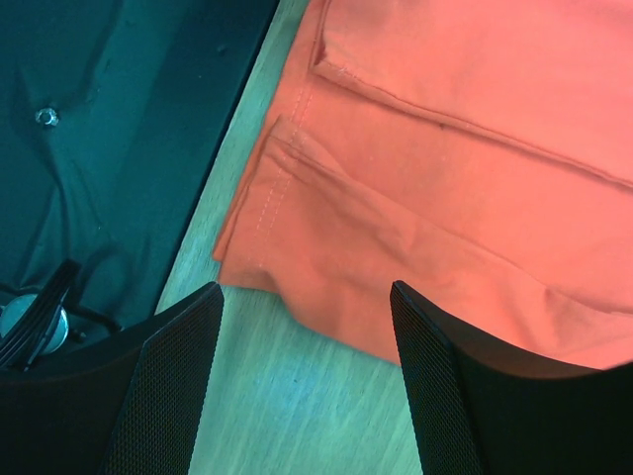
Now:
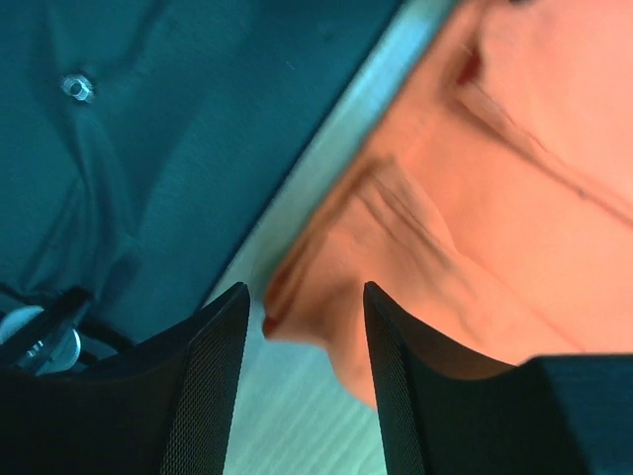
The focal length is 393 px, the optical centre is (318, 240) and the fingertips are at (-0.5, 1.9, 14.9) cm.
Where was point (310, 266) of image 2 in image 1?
[240, 214]
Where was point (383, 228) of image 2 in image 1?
[289, 173]
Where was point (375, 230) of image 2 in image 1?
[284, 176]
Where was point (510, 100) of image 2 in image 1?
[355, 67]
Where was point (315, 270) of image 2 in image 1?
[244, 217]
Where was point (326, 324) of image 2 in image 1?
[265, 261]
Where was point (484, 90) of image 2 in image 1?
[332, 63]
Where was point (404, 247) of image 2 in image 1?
[309, 186]
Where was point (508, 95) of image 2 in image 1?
[353, 64]
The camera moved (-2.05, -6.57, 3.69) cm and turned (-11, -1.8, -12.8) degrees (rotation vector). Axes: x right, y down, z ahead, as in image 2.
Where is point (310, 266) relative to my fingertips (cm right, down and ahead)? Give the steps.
Same point in image 1: (240, 214)
Lens distortion: small
Without the rotation = (240, 214) rotated by (11, 1.8, 12.8) degrees = (267, 121)
Parallax in y = 121 − 266 = -145 px
Pixels from centre = 121 − 240 = -119 px
Depth = (focal length × move down − pixels from centre × move ahead) ÷ parallax = (393 × (-6.57) − (-119) × 3.69) ÷ (-145) = (-2582.01 − (-439.11)) ÷ (-145) = -2142.9 ÷ (-145) = 14.8 cm
Right of the camera = (x − centre x) × depth ÷ focal length = (310 − 318) × 14.8 ÷ 393 = -0.3 cm
Down from the camera = (y − centre y) × depth ÷ focal length = (266 − 240) × 14.8 ÷ 393 = 1.0 cm
From the fingertips = (right, down, depth) − fingertips = (-0.3, 1.0, 14.8) − (-0.5, 1.9, 14.9) = (0.2, -0.9, -0.1) cm
Would closing now pinch that exact spot? maybe
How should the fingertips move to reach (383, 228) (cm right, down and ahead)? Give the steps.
Same point in image 1: (289, 173)
Lens distortion: small
Without the rotation = (289, 173) rotated by (11, 1.8, 12.8) degrees = (325, 89)
Parallax in y = 89 − 228 = -139 px
Pixels from centre = 89 − 240 = -151 px
Depth = (focal length × move down − pixels from centre × move ahead) ÷ parallax = (393 × (-6.57) − (-151) × 3.69) ÷ (-139) = (-2582.01 − (-557.19)) ÷ (-139) = -2024.82 ÷ (-139) = 14.6 cm
Right of the camera = (x − centre x) × depth ÷ focal length = (383 − 318) × 14.6 ÷ 393 = 2.4 cm
Down from the camera = (y − centre y) × depth ÷ focal length = (228 − 240) × 14.6 ÷ 393 = -0.4 cm
From the fingertips = (right, down, depth) − fingertips = (2.4, -0.4, 14.6) − (-0.5, 1.9, 14.9) = (2.9, -2.3, -0.3) cm
Would closing now pinch that exact spot? no
